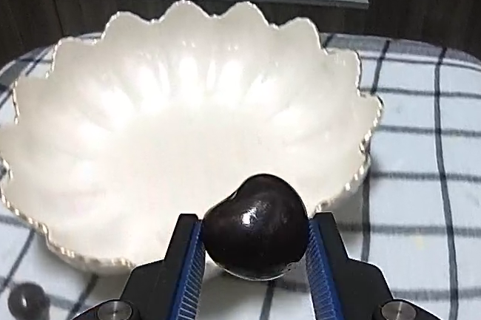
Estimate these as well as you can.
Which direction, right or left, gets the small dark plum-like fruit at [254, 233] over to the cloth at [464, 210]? right
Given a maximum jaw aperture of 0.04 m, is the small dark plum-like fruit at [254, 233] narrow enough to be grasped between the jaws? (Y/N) Y
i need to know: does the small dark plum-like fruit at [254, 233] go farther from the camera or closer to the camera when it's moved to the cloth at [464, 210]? farther
